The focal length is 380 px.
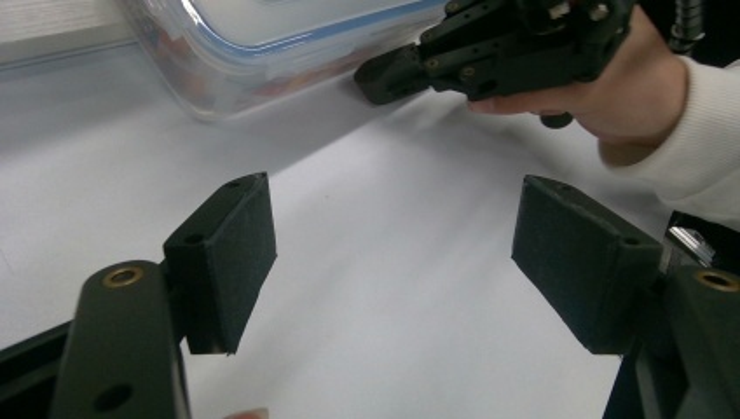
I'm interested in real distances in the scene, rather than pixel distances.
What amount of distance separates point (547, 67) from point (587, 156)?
166 mm

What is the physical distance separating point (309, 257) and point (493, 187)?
0.452 ft

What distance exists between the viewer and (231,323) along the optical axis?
8.2 centimetres

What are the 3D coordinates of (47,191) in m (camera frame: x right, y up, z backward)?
(-0.127, 0.007, -0.148)

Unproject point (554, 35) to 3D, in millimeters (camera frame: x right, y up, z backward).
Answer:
(88, 83, -180)

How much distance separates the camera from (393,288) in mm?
183

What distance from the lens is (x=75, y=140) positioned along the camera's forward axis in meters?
0.162

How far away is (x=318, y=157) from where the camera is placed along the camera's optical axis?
20.8 centimetres

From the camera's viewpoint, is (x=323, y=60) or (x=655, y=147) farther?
(x=655, y=147)

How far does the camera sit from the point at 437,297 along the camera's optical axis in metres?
0.190

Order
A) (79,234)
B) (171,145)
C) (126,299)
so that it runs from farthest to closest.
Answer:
(171,145) > (79,234) > (126,299)

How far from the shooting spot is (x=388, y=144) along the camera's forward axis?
0.771ft

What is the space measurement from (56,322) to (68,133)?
0.083 metres

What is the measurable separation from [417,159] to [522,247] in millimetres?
138

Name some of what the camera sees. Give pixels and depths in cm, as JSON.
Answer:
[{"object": "box", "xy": [262, 44], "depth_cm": 14.6}]

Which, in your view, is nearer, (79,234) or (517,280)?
(79,234)

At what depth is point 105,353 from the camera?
0.183 feet

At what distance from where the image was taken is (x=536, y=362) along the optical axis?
0.192 metres
